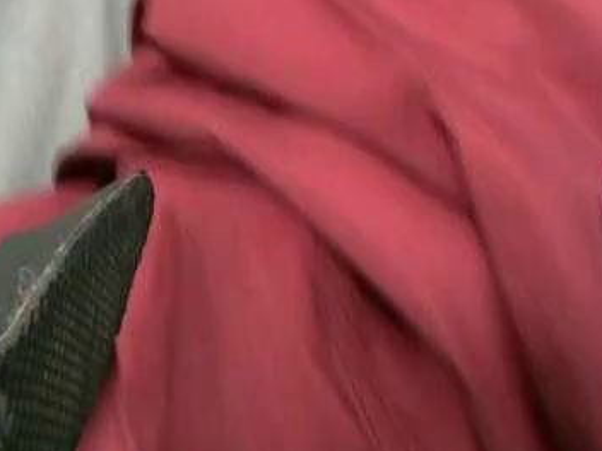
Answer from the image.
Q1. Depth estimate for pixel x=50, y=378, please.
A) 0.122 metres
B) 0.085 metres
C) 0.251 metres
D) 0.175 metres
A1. B

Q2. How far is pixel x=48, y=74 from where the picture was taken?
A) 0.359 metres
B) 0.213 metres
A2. B

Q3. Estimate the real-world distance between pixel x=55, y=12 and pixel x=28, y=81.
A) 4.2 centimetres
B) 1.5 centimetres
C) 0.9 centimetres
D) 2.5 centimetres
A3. D

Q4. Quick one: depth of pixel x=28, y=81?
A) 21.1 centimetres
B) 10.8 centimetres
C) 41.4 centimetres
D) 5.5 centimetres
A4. A

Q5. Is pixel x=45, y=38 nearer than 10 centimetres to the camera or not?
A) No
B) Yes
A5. A

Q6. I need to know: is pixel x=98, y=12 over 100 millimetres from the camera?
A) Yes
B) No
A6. A

